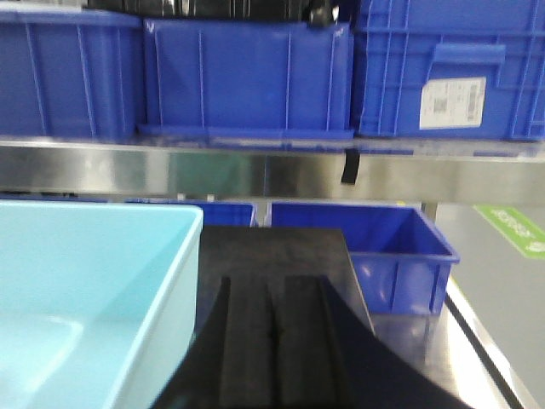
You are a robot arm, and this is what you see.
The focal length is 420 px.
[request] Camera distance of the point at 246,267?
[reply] Approximately 47.3 cm
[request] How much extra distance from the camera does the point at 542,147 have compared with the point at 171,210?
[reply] Approximately 33.6 cm
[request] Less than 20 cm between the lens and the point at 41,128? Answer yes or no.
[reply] No
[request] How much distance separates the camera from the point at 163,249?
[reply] Approximately 35.1 cm
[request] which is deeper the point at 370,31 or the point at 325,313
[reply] The point at 370,31
